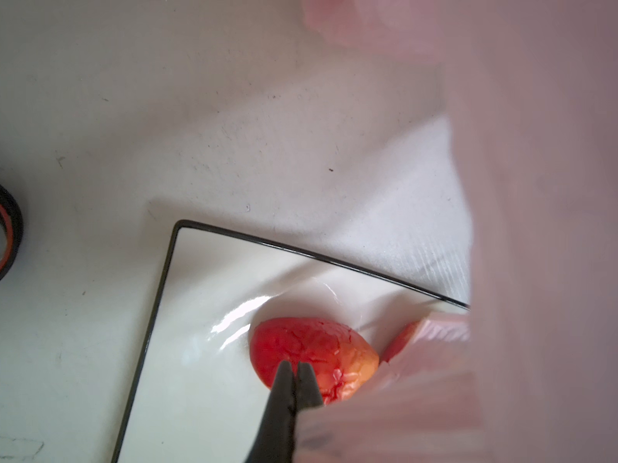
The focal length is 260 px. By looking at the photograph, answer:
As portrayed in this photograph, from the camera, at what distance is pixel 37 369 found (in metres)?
0.14

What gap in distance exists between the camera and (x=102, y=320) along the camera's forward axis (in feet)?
0.49

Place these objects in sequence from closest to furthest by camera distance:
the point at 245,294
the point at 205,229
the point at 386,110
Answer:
the point at 205,229 < the point at 245,294 < the point at 386,110

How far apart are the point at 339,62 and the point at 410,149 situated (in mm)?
74

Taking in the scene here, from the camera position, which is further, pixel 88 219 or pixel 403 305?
pixel 403 305

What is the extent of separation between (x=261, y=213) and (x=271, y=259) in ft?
0.10

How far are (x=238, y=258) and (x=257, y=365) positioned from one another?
0.06 metres

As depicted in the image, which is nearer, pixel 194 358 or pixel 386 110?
pixel 194 358

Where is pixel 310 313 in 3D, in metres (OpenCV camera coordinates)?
(0.001, 0.051, 0.172)

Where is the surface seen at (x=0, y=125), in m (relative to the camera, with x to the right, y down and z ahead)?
(-0.166, -0.053, 0.131)

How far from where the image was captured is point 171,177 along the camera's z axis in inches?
6.04

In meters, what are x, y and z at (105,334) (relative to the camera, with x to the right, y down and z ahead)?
(-0.123, 0.058, 0.151)

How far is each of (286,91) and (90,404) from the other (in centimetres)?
21.9

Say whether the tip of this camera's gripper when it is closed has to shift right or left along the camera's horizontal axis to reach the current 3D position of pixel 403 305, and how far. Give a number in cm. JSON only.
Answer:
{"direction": "right", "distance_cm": 7.1}

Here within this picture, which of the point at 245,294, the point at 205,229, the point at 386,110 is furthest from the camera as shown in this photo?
the point at 386,110

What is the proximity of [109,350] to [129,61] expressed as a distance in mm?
161

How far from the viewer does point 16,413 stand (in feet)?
0.47

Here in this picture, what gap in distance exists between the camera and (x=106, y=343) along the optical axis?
15.1 cm

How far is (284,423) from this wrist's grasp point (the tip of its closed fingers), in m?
0.03

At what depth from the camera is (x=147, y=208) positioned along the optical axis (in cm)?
15.2

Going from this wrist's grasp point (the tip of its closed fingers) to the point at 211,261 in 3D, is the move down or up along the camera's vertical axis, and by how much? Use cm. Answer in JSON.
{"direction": "up", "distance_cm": 3.5}

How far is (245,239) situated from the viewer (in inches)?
5.86

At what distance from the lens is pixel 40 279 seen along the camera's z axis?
0.463 ft

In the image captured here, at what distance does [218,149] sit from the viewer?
0.16m

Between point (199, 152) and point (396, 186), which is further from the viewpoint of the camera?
point (396, 186)

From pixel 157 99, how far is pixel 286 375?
157 millimetres

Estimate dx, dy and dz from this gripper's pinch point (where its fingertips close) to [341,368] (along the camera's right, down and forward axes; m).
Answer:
(0.022, 0.018, 0.046)
